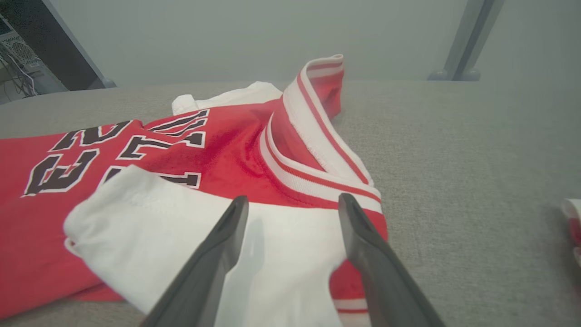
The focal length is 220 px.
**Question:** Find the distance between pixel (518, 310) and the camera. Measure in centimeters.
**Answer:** The depth is 11.0 cm.

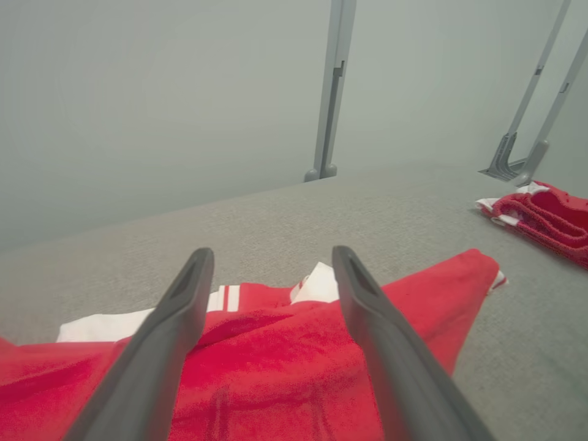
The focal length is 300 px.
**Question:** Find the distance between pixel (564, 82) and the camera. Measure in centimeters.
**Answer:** The depth is 107.2 cm.

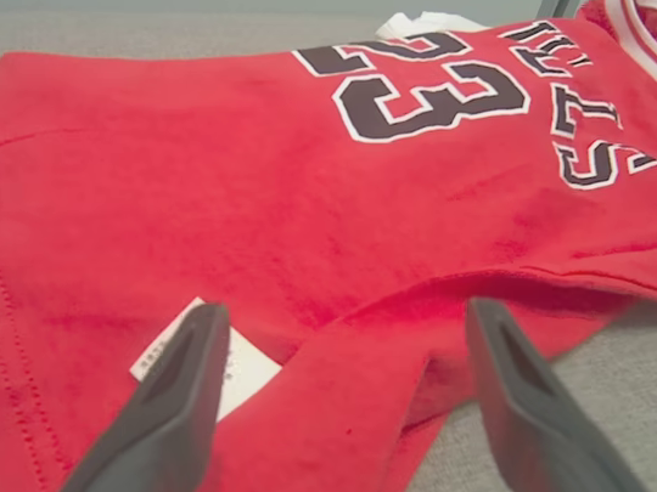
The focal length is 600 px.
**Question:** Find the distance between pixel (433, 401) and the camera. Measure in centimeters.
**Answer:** The depth is 15.9 cm.

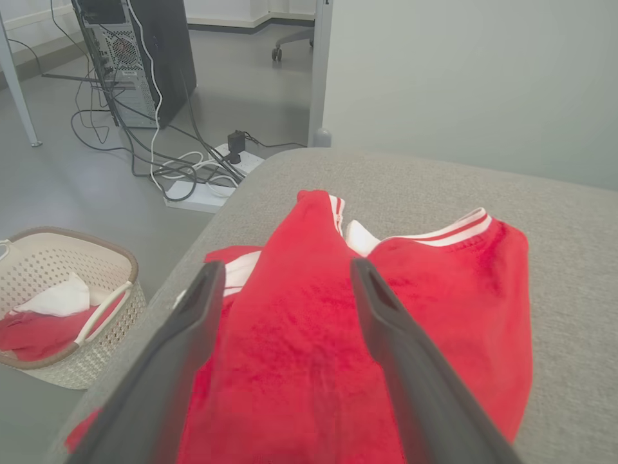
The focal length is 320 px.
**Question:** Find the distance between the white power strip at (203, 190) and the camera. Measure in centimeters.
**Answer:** The depth is 94.7 cm.

